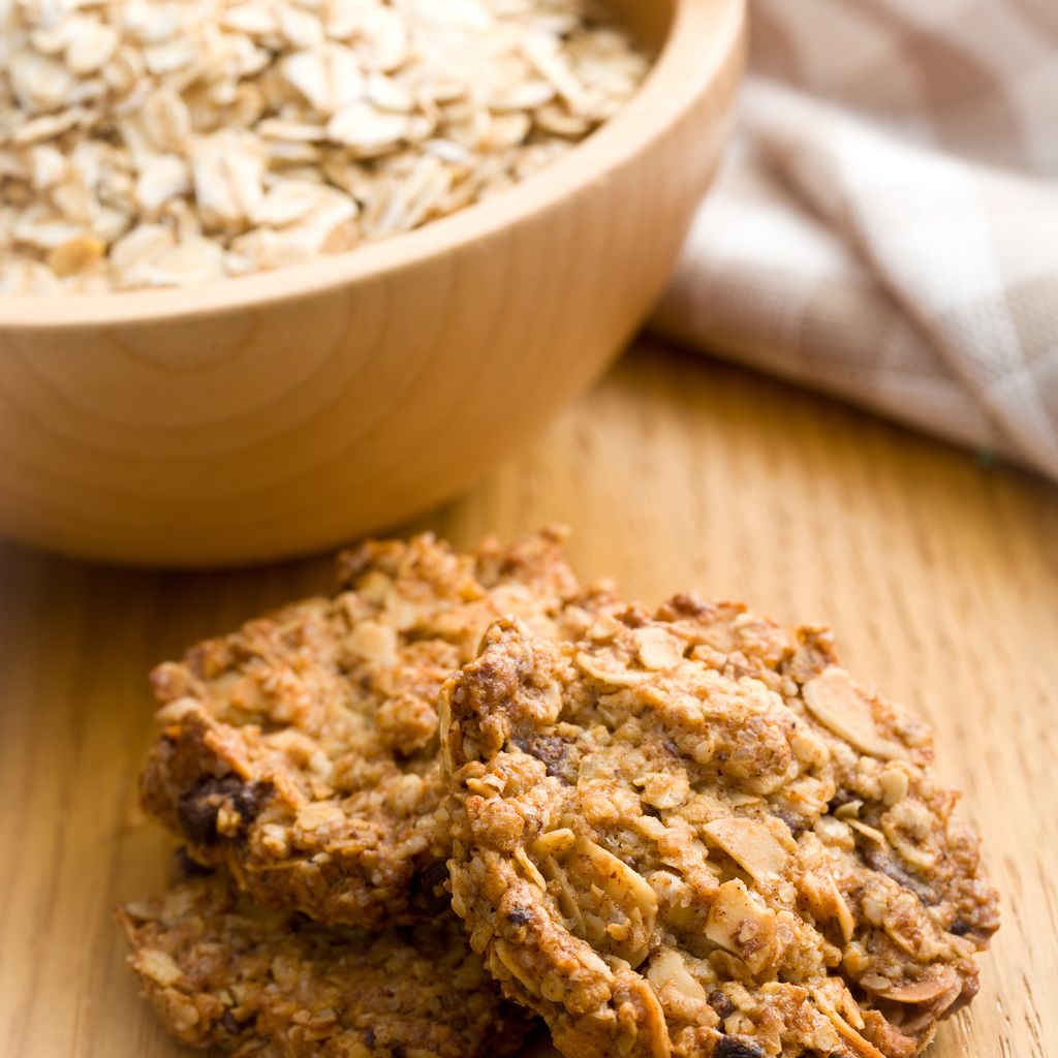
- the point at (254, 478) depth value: 33.0 centimeters
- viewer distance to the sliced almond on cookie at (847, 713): 29.3 centimeters
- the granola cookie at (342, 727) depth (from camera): 30.4 centimeters
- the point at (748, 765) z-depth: 28.1 centimeters
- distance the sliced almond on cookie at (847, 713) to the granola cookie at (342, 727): 6.5 centimeters
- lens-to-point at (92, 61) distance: 33.1 centimeters
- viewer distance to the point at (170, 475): 32.4 centimeters
